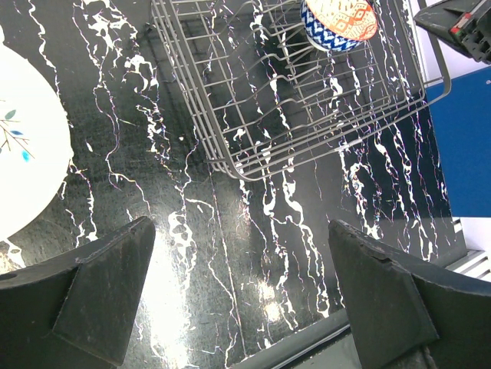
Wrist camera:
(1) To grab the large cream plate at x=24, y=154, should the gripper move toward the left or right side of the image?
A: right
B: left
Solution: B: left
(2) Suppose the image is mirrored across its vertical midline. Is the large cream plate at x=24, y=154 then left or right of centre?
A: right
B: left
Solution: A: right
